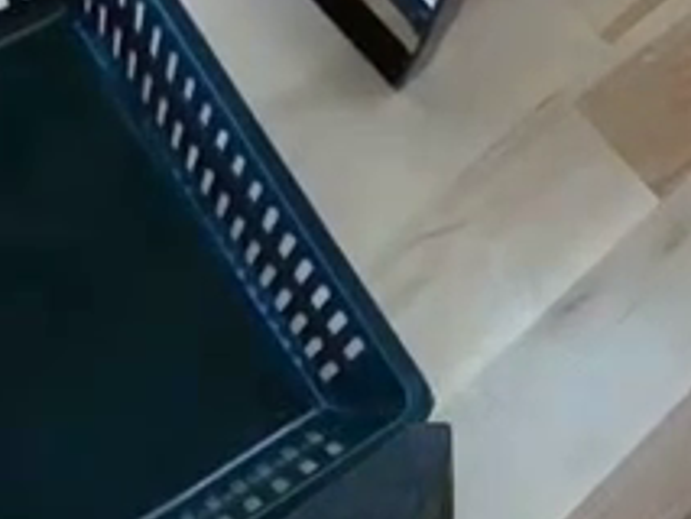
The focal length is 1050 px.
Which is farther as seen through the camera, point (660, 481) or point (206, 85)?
point (660, 481)

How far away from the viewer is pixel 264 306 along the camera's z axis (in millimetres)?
272

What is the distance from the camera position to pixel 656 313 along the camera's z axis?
28.6cm

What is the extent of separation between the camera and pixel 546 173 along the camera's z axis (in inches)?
11.52

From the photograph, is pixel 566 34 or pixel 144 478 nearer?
pixel 144 478

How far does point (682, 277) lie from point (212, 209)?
0.428 ft

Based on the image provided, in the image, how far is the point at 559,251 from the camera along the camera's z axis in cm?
28.8

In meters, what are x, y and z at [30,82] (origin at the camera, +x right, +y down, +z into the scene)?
(-0.077, -0.044, 0.282)

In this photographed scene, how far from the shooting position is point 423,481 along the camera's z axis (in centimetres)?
8.9

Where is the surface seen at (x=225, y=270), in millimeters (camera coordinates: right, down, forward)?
(-29, 3, 276)

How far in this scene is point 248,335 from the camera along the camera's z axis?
0.273m

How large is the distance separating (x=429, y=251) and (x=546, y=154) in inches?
1.76

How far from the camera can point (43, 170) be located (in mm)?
278

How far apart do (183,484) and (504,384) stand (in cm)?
8.5

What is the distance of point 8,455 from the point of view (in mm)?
261

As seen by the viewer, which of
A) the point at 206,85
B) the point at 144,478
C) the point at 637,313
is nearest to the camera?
the point at 206,85

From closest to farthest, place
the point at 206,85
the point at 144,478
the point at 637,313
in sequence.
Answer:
the point at 206,85, the point at 144,478, the point at 637,313

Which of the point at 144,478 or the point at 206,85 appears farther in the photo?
the point at 144,478

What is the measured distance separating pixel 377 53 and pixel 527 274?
7.3cm

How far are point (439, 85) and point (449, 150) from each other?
0.019m

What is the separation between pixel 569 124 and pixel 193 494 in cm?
14.3

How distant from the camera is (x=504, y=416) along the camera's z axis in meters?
0.276

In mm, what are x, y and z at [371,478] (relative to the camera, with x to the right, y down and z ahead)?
(2, 19, 90)
